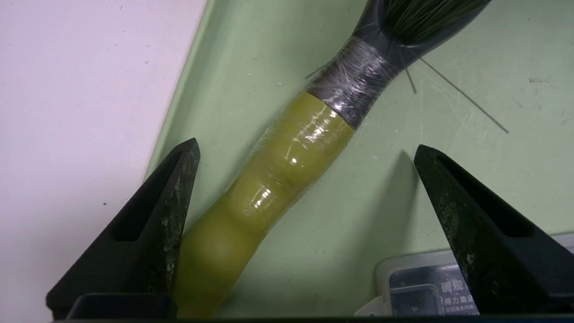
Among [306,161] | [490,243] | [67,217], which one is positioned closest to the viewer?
[490,243]

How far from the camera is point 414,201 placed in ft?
0.43

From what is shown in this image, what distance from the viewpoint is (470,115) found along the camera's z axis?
0.14 meters

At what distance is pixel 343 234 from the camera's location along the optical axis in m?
0.13

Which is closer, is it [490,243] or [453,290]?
[490,243]

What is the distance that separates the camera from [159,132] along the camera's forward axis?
13.0cm

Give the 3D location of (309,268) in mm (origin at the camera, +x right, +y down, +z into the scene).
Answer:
(10, 47, 129)

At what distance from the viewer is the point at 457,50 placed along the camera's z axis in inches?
5.39

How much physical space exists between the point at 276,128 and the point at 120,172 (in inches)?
2.96

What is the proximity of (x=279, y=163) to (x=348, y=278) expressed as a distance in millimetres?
64

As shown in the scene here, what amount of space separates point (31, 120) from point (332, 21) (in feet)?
0.48

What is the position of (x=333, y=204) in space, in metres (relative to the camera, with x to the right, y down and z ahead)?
(0.021, 0.018, 0.131)

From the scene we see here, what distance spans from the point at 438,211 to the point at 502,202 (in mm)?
24

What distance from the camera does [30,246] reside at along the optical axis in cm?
12.6

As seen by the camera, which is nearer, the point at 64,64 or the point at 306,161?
the point at 306,161

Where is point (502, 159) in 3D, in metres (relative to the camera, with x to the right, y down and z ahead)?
(0.102, -0.002, 0.135)

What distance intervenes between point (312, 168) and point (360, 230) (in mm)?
44

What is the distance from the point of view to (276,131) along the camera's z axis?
4.24 inches

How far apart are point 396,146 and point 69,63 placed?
155mm

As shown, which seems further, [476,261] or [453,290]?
[453,290]

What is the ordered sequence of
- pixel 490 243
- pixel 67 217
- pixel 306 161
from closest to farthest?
pixel 490 243 → pixel 306 161 → pixel 67 217

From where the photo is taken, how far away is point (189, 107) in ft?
0.43

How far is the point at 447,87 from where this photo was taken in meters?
0.14
